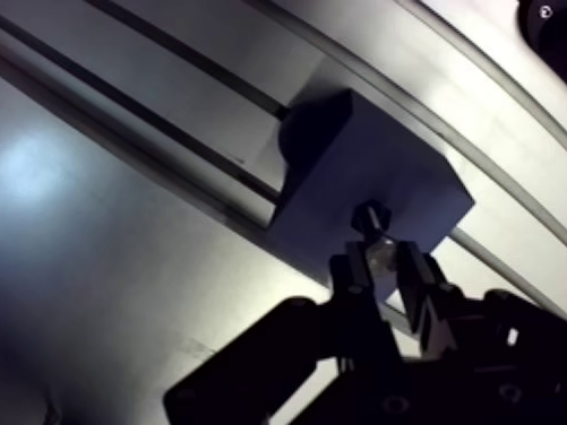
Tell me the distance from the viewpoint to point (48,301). 34.4cm.
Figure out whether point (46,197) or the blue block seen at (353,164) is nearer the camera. The blue block seen at (353,164).
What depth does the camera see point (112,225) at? 29.8cm.
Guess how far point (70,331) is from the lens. 35.7cm.
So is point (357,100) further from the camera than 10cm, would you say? Yes.
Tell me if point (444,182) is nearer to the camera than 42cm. Yes.
